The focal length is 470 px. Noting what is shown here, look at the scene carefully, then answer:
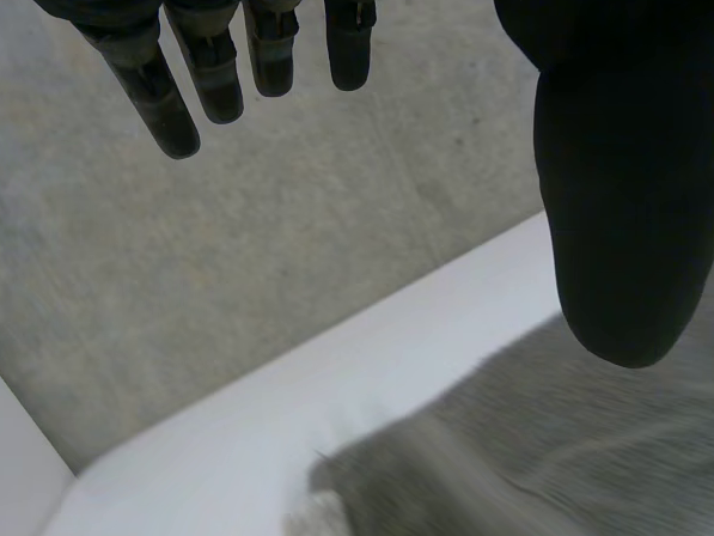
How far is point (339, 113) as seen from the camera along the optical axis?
0.631 metres

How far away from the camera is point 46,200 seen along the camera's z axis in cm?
56.5

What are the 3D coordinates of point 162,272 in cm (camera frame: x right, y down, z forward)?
(-24.9, 0.5, 60.6)

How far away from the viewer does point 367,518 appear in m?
0.288

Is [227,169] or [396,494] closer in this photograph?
[396,494]

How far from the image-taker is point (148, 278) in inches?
23.74

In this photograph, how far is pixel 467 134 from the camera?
67.7 centimetres

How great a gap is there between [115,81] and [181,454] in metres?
0.438

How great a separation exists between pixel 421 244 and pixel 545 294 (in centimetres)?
25.4

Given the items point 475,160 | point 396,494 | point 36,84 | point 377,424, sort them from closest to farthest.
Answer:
point 396,494, point 377,424, point 36,84, point 475,160

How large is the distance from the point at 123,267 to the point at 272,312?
0.638ft

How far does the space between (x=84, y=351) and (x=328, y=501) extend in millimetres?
429

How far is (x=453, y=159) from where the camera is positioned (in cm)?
67.7

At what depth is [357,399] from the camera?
0.438 meters

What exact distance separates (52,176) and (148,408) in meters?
0.314

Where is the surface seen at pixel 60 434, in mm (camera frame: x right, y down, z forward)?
(-377, 213, 601)

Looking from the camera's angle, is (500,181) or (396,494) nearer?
(396,494)

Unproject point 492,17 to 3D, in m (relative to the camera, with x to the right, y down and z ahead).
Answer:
(0.193, -0.359, 0.663)

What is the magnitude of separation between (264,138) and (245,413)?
34.3 centimetres

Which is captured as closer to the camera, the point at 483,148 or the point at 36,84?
the point at 36,84

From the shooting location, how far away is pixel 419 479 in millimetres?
300

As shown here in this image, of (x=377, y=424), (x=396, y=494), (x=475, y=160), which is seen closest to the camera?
(x=396, y=494)

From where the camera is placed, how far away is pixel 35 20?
53.9 cm
